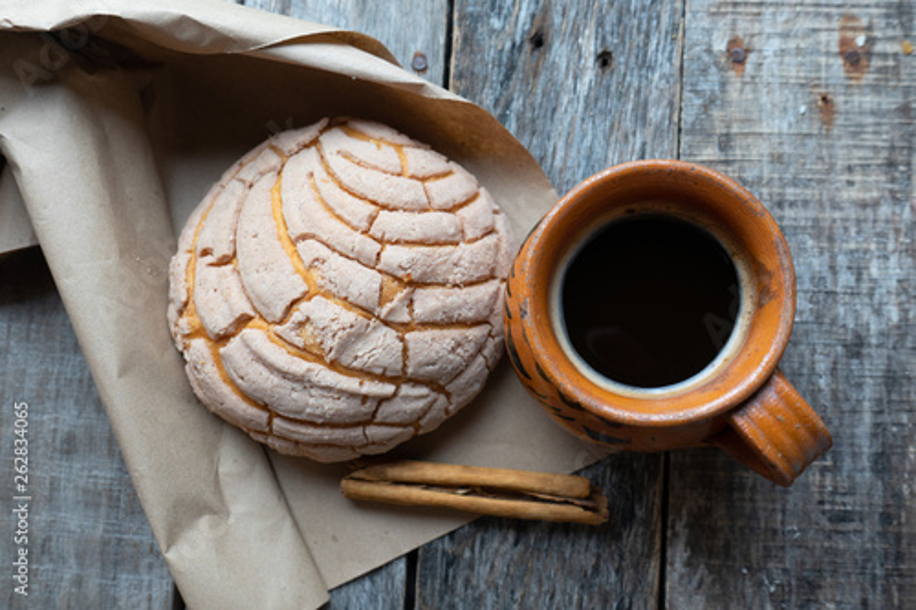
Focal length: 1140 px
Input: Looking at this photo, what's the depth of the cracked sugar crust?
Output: 352 millimetres.
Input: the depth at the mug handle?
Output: 320 millimetres.
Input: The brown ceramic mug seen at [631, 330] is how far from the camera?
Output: 357 millimetres.
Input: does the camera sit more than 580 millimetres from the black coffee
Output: No.
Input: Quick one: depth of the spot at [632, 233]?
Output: 364 millimetres.
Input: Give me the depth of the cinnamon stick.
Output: 383 millimetres.
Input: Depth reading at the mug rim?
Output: 346 millimetres.
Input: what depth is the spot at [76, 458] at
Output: 397 millimetres.
